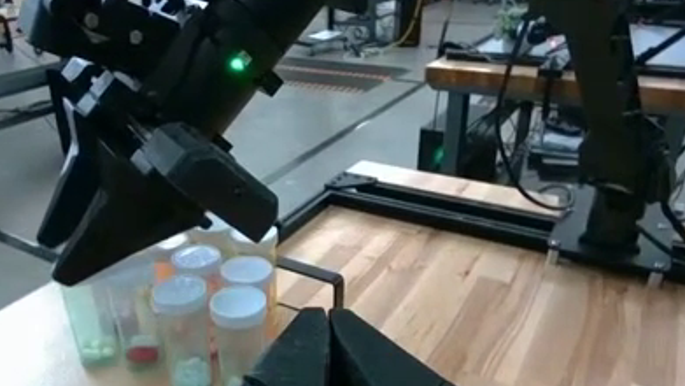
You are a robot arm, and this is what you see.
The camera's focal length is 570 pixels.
### What is the distance between the shelved medicine bottles at (190, 313) and the spot at (631, 95), measured point to point? Answer in feet. Answer in JSON.
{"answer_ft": 1.6}

### What is the distance between the spot at (275, 167) and the spot at (32, 85), measured point to point? Answer in feet. Answer in JSON.
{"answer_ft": 5.3}

### What is the distance between the spot at (330, 44) and the spot at (580, 328), measured point to point? Answer in feet. Answer in JSON.
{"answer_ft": 18.3}

### What is the distance between the spot at (430, 157) and the spot at (111, 241), measured point to point? Answer in feet. Answer in JSON.
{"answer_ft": 6.4}

### Is it more than 0.41 ft from the camera to the shelved medicine bottles at (190, 313)? Answer in JSON.
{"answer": true}

### What depth would a depth sensor at the camera report for the spot at (32, 85)? Answer in feet. Answer in JSON.
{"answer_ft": 11.0}

### Where along the depth axis is the spot at (631, 95), counting from the camera? Answer in feet. Answer in JSON.
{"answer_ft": 1.9}

### closer one? the spot at (330, 44) / the spot at (111, 241)
Answer in JSON.
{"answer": "spot at (111, 241)"}

